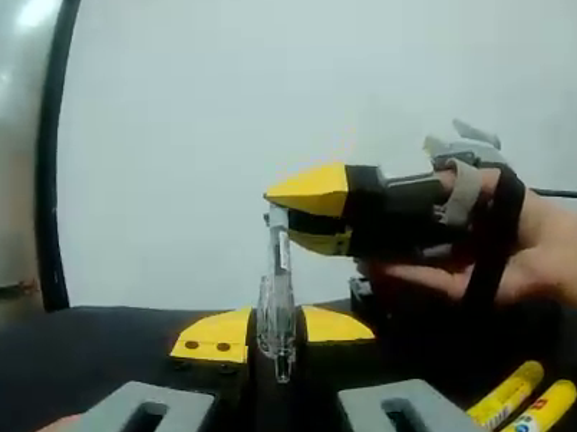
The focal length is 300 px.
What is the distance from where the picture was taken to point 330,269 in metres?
0.632

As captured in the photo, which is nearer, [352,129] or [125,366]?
[125,366]

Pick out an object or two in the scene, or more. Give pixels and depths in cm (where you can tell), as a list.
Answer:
- clear pen [273, 286]
- black holder [366, 302]: 29.1 cm
- white wall [379, 15]: 63.6 cm

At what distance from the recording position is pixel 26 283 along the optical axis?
1.810 feet

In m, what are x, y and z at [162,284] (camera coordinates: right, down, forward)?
(-0.283, 0.165, 0.645)

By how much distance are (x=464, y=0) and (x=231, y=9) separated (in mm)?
693

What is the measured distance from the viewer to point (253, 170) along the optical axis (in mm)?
640

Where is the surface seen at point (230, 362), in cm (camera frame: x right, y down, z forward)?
(-1.6, 4.3, 7.9)

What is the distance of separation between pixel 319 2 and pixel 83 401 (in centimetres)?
91.6

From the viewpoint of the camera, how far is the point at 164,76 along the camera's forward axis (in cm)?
65.0

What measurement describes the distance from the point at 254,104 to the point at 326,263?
38.1cm

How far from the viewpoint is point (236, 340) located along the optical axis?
0.298 feet

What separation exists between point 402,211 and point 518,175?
2.290 ft

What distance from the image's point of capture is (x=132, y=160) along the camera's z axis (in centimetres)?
64.9

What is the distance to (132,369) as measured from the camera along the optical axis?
0.332 metres

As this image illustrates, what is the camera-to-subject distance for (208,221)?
2.108 feet

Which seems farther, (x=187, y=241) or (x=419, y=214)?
(x=187, y=241)

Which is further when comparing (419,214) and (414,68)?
(414,68)
